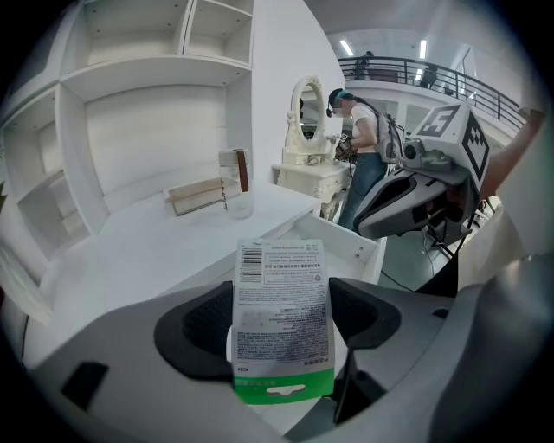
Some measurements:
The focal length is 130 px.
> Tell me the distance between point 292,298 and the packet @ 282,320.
1.6 cm
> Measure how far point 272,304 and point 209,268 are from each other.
16.7 cm
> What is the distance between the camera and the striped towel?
can't see any striped towel
